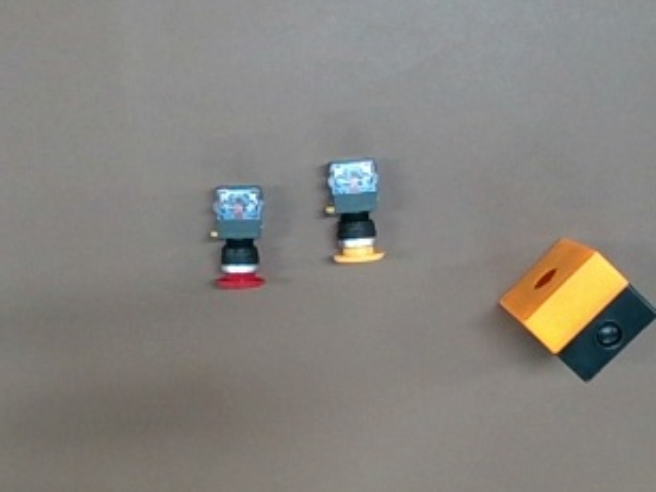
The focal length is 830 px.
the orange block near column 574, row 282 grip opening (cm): 7
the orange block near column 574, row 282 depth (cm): 57
